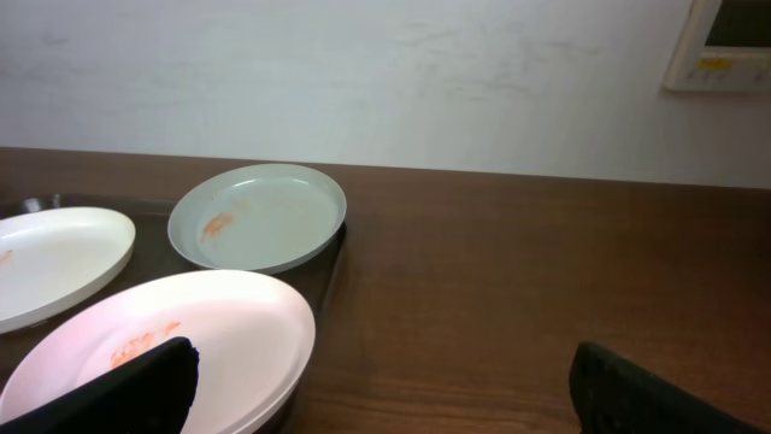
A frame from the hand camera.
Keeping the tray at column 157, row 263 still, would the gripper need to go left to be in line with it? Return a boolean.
true
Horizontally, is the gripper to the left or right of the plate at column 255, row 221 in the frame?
right
